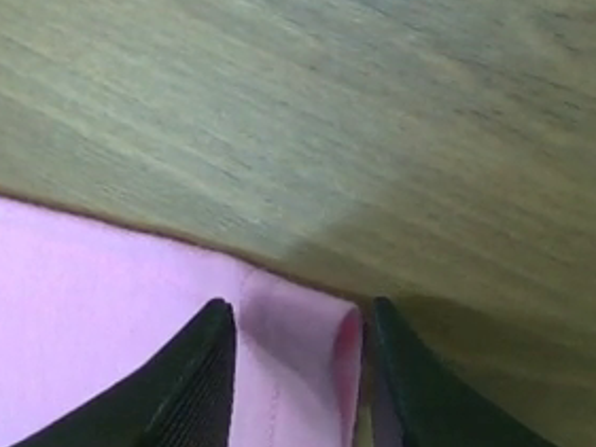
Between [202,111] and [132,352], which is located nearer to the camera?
[202,111]

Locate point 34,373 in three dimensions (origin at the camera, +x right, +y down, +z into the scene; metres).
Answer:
(-0.059, 0.034, 0.191)

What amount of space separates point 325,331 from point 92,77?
6.7 cm

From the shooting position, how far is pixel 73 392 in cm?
18.8

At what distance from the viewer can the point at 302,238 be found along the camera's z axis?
15.6 centimetres

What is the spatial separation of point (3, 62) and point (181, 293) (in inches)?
2.34

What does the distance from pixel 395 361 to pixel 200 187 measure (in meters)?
0.06

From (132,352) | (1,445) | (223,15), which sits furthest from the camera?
(1,445)

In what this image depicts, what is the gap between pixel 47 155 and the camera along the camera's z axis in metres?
0.17

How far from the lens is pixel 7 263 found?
0.19m

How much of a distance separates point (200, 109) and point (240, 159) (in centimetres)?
1.2

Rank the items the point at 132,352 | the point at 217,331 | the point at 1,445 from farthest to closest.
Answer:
the point at 1,445 > the point at 132,352 > the point at 217,331

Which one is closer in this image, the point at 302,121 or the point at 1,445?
the point at 302,121

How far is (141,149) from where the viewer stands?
0.17 metres

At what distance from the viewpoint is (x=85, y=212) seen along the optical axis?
0.17 metres

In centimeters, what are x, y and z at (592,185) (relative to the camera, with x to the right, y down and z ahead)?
(4.7, -0.6, 13.3)

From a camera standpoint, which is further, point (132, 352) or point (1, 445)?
point (1, 445)

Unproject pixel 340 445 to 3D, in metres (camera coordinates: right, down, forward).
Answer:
(0.008, 0.043, 0.164)

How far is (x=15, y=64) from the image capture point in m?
0.17

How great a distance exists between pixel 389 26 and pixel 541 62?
26mm

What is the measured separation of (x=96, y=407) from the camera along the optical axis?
0.322 feet

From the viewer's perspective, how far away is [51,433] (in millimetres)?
90
